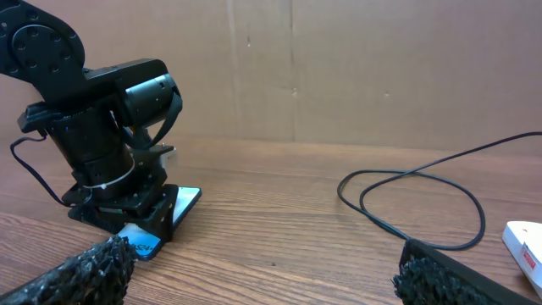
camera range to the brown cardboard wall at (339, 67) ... 562 millimetres
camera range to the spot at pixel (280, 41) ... 580 millimetres
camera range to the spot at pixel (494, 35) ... 460 millimetres
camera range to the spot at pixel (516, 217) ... 365 millimetres
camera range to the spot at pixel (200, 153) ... 632 millimetres
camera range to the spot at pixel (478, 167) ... 483 millimetres
